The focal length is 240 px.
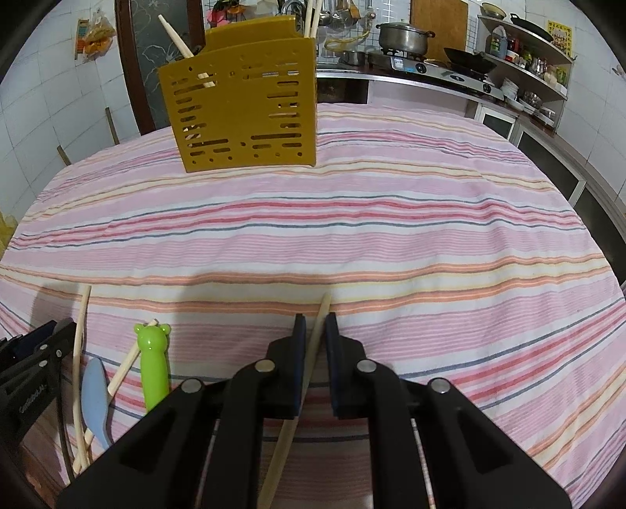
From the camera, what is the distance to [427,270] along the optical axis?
0.144 m

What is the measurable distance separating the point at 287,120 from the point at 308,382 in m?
0.210

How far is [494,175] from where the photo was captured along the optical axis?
22.3cm

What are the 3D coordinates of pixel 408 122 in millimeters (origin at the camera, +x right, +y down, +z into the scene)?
(143, -205, 306)

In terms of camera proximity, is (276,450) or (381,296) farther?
(381,296)

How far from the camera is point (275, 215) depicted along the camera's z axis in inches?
7.01

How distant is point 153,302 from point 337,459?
5.58 inches

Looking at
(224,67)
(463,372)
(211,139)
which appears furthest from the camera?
(211,139)

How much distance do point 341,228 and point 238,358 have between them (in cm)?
10.9

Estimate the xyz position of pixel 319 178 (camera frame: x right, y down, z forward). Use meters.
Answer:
(0.005, -0.070, 0.208)

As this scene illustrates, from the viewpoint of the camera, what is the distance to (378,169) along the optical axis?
218mm

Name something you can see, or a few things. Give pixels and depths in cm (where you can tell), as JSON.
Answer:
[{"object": "light blue spoon", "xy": [94, 396]}, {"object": "pale wooden chopstick", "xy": [324, 307], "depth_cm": 13.1}, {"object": "green bear-headed utensil", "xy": [155, 364], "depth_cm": 10.0}, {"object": "yellow slotted utensil holder", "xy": [243, 114], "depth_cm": 19.1}]

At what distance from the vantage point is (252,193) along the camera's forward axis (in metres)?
0.196

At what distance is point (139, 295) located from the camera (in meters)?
0.134

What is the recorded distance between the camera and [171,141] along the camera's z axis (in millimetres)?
296

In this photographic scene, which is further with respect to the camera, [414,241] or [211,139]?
[211,139]

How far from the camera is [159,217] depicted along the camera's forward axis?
18.4 centimetres

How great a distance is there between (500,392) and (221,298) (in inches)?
6.95
